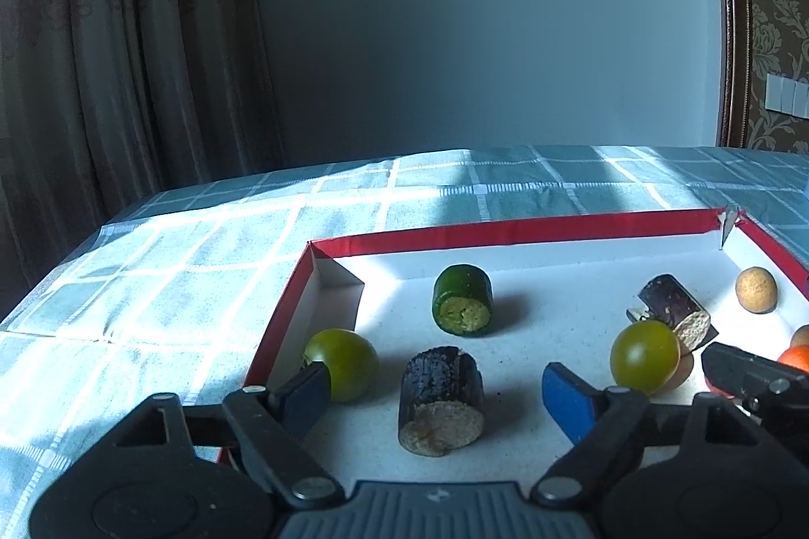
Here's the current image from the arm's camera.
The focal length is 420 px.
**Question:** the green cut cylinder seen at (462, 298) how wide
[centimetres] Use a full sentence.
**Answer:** From the image, the width of the green cut cylinder seen at (462, 298) is estimated at 3.2 cm.

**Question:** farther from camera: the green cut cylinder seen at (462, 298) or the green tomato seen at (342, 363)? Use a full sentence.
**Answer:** Given the green cut cylinder seen at (462, 298) and the green tomato seen at (342, 363), the farther one from the lens is the green cut cylinder.

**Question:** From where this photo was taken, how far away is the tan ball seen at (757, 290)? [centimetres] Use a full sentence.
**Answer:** The tan ball seen at (757, 290) has a depth from the camera of 20.6 cm.

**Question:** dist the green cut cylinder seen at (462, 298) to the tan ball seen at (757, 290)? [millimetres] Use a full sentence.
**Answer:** The tan ball seen at (757, 290) lies at a distance from the green cut cylinder seen at (462, 298) of about 187 mm.

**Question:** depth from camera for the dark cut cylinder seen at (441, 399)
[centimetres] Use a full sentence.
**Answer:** The dark cut cylinder seen at (441, 399) sits 14.9 cm from the camera.

